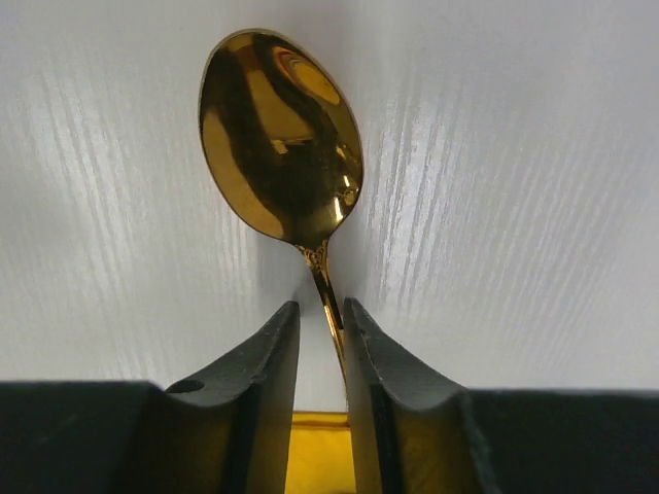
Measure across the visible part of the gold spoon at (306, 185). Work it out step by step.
Actual span ≈ 4.1 cm
Edges: (250, 226), (360, 148)
Apparent span = √((360 − 250)² + (226 − 148)²) = 135 px
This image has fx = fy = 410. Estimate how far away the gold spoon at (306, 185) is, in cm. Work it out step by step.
Depth = focal length × actual span ÷ apparent span = 410 × 4.1 ÷ 135 = 12.5 cm
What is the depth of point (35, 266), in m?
0.138
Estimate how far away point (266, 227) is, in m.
0.127
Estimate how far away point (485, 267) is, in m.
0.144
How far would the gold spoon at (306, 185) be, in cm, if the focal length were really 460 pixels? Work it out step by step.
Depth = focal length × actual span ÷ apparent span = 460 × 4.1 ÷ 135 = 14.0 cm
